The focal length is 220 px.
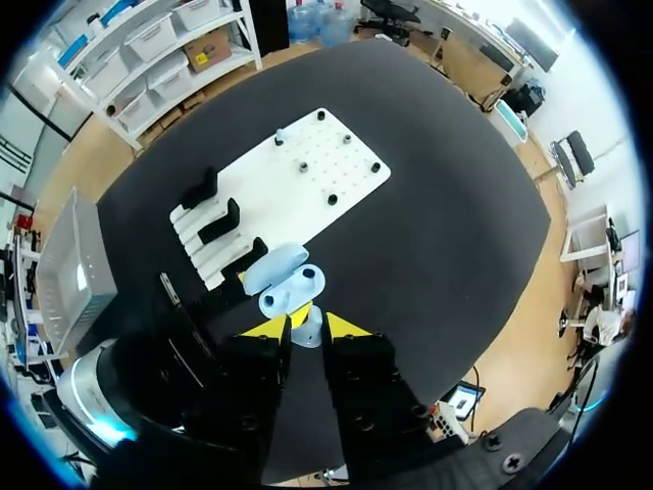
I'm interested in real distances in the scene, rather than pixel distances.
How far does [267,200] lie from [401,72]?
1.337 feet

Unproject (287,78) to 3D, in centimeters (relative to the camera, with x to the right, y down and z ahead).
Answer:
(-5.2, -31.0, 33.1)

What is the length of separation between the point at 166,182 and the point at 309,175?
0.787 ft

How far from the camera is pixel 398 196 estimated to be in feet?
0.933

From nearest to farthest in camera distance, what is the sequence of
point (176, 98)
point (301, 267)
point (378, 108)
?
point (301, 267) < point (378, 108) < point (176, 98)

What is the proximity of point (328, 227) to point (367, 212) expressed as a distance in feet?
0.187

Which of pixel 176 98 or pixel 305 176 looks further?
pixel 176 98

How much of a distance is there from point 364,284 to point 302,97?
319 mm

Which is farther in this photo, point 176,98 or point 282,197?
point 176,98

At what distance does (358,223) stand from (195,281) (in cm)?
23.5

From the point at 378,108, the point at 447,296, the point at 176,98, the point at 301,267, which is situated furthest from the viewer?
the point at 176,98

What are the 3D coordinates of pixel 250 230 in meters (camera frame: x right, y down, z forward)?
(-0.081, -0.010, 0.268)

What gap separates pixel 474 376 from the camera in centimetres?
71.7

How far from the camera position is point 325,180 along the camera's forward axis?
28.2cm

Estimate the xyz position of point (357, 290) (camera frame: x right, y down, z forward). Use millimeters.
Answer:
(54, 65, 261)

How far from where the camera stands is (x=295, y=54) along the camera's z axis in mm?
1327

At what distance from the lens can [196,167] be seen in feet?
0.966

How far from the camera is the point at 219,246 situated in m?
0.263

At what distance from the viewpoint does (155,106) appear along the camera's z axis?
1030mm

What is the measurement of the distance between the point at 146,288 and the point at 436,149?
52.5cm

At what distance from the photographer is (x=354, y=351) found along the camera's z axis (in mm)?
77

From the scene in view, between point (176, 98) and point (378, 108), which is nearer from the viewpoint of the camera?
point (378, 108)

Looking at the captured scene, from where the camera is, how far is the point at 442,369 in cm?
23.8
